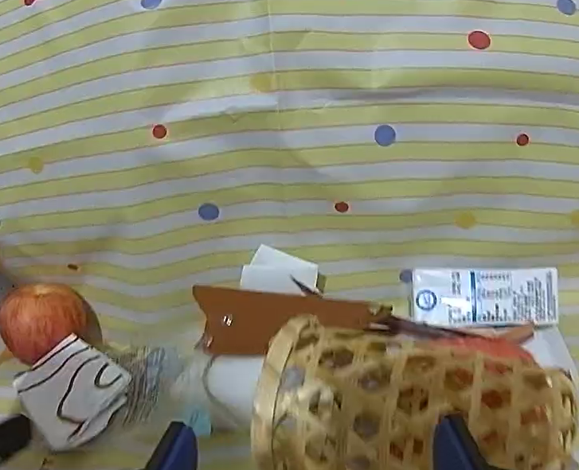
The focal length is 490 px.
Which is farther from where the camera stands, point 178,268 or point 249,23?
point 178,268

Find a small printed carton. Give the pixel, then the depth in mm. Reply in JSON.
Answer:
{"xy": [485, 297], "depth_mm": 309}

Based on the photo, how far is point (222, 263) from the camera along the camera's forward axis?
1.223 feet

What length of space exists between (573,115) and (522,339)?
0.538ft

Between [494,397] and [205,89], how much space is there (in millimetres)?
253

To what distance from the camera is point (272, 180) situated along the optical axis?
0.340m

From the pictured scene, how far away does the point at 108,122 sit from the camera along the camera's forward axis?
322 mm

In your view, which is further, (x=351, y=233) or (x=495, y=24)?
(x=351, y=233)

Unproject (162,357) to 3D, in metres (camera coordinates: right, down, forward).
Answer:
(-0.085, 0.079, 0.309)

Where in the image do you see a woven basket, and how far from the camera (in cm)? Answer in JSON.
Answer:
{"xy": [409, 412], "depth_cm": 17.5}

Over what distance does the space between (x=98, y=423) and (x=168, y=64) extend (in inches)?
9.27

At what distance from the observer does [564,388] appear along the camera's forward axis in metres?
0.167

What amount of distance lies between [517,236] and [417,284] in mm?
98

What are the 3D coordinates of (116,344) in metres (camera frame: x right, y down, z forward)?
(-0.155, 0.094, 0.413)

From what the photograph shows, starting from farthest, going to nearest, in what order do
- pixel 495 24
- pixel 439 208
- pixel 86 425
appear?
1. pixel 439 208
2. pixel 495 24
3. pixel 86 425

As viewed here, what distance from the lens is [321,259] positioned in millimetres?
371

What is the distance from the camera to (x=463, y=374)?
0.182 metres

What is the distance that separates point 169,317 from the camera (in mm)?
388

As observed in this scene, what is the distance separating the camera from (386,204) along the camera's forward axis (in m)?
0.345
